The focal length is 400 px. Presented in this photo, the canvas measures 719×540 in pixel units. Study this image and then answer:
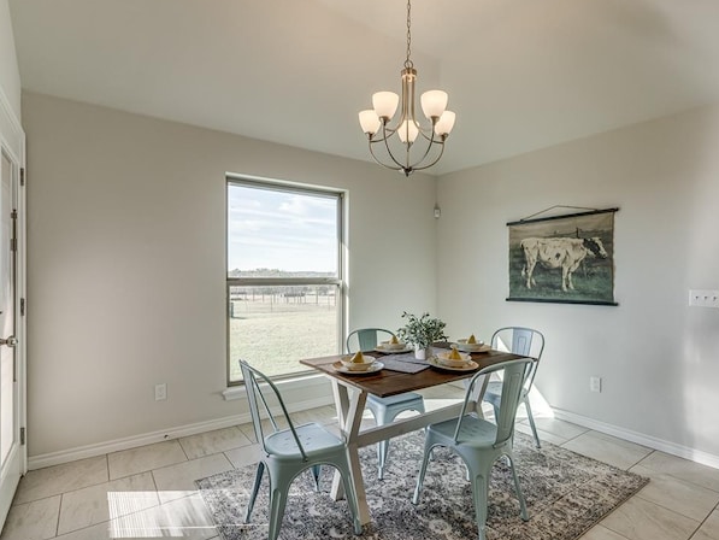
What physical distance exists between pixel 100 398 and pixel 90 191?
1517mm

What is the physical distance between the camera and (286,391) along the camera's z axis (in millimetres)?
3815

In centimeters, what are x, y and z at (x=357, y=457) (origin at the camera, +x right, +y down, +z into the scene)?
(-1, 103, 221)

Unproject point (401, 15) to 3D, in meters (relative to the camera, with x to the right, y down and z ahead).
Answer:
(0.30, -1.80, 2.80)

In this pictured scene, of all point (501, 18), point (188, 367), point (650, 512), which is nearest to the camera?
point (650, 512)

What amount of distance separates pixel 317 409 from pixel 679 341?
10.1 feet

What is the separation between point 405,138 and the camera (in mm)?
2294

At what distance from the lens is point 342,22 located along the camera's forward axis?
9.30 feet

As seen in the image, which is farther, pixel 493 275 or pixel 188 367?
pixel 493 275

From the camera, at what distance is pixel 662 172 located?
2999mm

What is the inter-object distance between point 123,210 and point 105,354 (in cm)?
108

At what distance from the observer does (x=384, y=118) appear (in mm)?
2192

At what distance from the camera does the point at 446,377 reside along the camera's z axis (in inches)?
87.9

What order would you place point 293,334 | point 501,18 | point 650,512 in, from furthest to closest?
point 293,334
point 501,18
point 650,512

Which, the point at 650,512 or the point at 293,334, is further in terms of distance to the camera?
the point at 293,334

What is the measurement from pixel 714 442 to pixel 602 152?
233 cm

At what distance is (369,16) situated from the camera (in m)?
2.81

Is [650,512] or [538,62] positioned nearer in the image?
[650,512]

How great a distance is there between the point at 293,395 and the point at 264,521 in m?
1.71

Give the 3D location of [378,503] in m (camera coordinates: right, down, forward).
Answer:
(0.11, 1.36, 2.34)

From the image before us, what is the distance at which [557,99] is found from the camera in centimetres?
325

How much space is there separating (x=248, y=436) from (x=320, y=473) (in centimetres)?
86

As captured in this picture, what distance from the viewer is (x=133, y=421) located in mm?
3090
